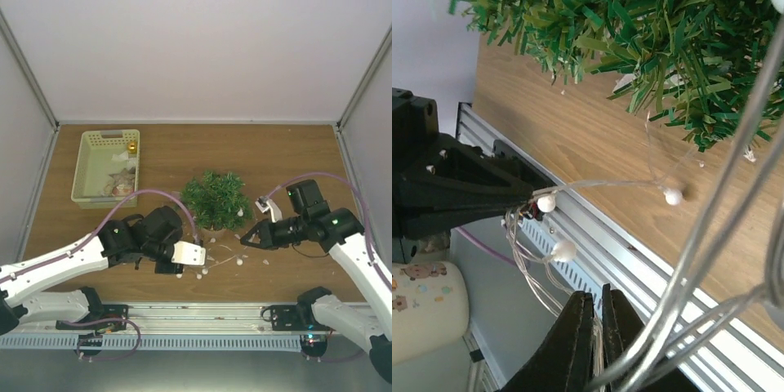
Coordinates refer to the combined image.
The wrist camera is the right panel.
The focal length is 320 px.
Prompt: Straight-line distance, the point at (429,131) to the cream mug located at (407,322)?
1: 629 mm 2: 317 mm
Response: 1

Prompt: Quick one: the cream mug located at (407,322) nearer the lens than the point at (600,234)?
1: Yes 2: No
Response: 2

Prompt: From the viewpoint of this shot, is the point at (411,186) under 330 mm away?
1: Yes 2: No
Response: 1

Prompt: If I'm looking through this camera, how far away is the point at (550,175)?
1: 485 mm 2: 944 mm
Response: 1

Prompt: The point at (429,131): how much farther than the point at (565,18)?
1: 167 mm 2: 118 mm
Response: 2

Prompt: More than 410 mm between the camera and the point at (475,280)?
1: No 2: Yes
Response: 2

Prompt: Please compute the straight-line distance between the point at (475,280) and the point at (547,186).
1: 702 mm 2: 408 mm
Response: 2

